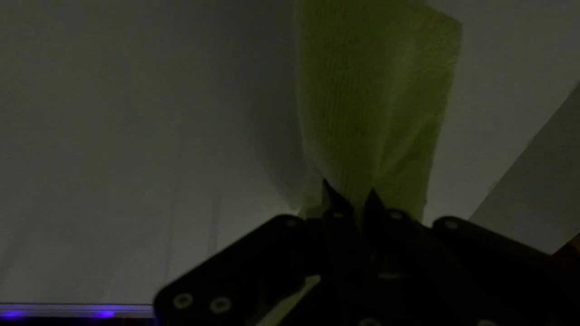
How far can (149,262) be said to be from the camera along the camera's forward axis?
1.041 ft

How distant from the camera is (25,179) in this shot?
240 millimetres

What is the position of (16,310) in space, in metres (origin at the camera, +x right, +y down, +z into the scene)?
(-0.278, 0.148, 0.338)

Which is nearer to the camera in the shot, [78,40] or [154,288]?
[78,40]

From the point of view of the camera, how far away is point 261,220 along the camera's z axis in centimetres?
29.7

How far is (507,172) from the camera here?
30.0 cm

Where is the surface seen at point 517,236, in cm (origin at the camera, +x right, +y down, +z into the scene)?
(24.9, 7.9, 36.7)

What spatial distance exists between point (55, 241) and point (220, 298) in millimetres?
270

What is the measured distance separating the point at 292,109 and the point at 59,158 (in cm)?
16.6

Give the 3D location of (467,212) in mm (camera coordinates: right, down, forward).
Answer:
(173, 47, 325)

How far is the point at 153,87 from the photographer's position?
8.14 inches

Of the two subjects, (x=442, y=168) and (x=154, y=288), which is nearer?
(x=442, y=168)

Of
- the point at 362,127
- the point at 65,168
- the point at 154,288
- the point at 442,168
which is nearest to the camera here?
the point at 362,127

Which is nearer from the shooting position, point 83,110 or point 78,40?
point 78,40

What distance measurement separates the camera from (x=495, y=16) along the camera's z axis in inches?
8.00

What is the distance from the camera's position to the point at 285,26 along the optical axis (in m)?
0.192

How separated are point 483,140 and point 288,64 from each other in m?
0.173

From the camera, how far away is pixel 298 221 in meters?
0.121

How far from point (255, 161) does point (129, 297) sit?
222mm

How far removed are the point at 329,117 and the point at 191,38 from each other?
9.7 centimetres

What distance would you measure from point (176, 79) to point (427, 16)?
0.503 ft

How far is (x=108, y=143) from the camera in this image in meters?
0.229

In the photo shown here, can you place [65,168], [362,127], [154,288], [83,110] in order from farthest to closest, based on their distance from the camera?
[154,288]
[65,168]
[83,110]
[362,127]
